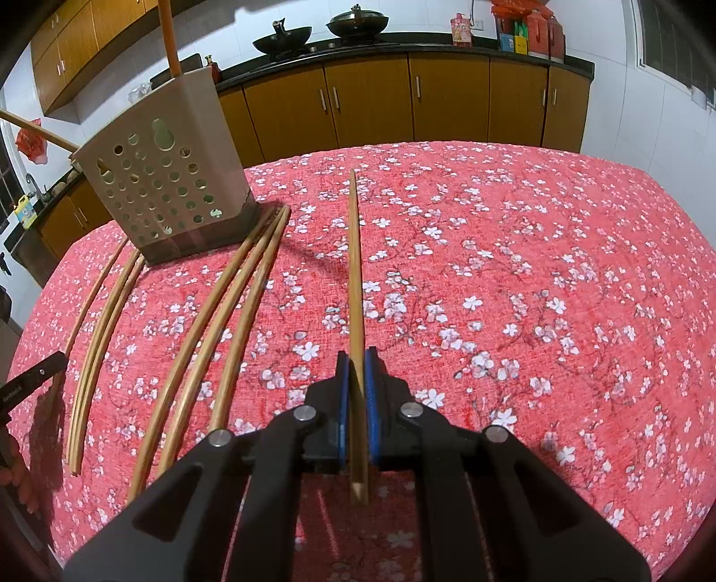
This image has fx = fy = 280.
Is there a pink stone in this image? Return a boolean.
False
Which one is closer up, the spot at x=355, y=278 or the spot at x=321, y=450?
The spot at x=321, y=450
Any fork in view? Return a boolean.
False
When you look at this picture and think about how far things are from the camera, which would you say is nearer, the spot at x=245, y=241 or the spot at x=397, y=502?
The spot at x=397, y=502
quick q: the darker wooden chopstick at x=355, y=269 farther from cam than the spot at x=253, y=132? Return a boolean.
False
